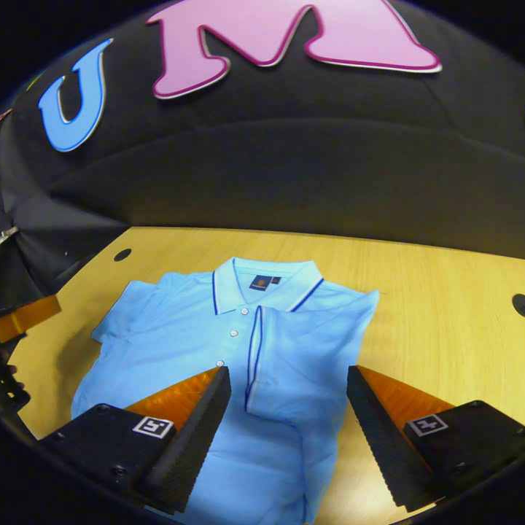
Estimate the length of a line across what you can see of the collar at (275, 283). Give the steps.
Real span ≈ 16.9 cm
Edge pixels: (212, 286), (321, 281)
Span in pixels = √((321 − 212)² + (286 − 281)²) = 109 px
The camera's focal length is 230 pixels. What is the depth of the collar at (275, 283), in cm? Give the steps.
Distance from the camera = focal length × real span / span in pixels = 230 × 16.9 / 109 = 35.7 cm
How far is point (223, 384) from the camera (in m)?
0.123
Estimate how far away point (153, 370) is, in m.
0.230
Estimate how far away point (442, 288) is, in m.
0.278
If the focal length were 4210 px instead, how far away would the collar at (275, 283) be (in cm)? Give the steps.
Distance from the camera = focal length × real span / span in pixels = 4210 × 16.9 / 109 = 652.7 cm
